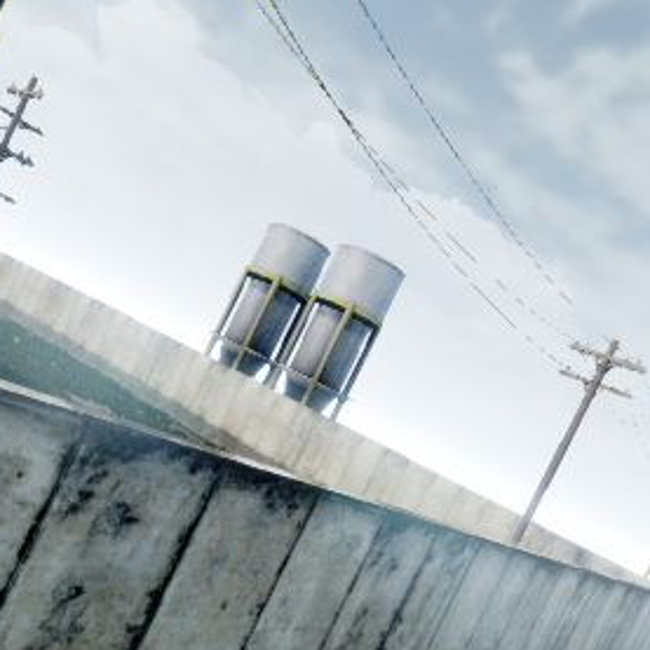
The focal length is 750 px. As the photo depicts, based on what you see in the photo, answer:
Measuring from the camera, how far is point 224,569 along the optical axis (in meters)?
5.35

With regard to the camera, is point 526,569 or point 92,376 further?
point 92,376

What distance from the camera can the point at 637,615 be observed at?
17449 mm

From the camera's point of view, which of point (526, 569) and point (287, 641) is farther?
point (526, 569)

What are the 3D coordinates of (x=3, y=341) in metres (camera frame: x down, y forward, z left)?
(0.91, 35.60, 15.68)

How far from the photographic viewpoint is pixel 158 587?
16.0ft

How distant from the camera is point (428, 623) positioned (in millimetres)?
8492

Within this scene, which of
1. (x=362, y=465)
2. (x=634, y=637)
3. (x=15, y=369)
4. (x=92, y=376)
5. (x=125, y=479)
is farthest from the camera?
(x=92, y=376)

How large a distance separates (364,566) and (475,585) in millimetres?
2873

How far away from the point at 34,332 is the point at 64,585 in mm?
44894

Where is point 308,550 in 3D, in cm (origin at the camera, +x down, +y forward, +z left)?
(191, 612, 15)

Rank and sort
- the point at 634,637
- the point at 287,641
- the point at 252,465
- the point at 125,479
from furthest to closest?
the point at 634,637
the point at 287,641
the point at 252,465
the point at 125,479

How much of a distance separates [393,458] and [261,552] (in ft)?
82.0

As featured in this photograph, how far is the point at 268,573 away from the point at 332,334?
1421 inches

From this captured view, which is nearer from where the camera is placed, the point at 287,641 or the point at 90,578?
the point at 90,578

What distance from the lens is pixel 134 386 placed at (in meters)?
39.5

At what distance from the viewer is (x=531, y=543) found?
86.0 ft

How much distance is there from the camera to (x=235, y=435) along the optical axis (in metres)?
34.8

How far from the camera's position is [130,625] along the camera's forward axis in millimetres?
4777

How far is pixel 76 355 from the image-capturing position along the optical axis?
141ft

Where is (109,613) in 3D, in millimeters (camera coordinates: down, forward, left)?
(1879, 4599, 1403)

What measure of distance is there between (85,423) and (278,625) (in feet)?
10.00

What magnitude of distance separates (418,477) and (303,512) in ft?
79.2
